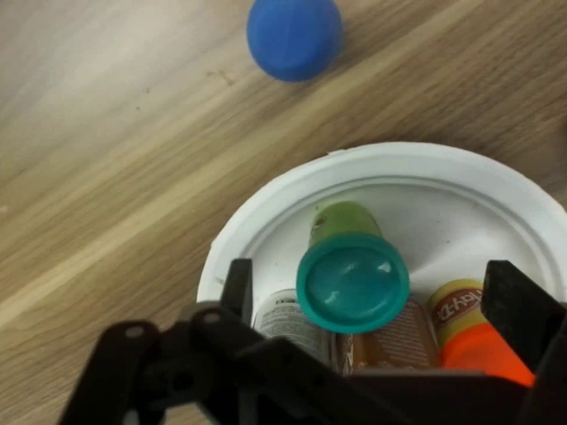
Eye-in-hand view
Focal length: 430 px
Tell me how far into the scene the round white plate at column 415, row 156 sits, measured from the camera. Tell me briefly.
Approximately 7.9 inches.
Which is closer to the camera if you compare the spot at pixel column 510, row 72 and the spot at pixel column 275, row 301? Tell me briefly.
That would be the spot at pixel column 510, row 72.
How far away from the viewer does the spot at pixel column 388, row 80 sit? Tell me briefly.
Depth: 8.2 inches.
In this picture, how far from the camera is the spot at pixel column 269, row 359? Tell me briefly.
The spot at pixel column 269, row 359 sits about 3.6 inches away.
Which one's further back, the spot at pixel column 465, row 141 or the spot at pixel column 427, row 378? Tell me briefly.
That would be the spot at pixel column 465, row 141.
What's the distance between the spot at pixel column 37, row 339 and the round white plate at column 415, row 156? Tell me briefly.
Close to 10.5 inches.
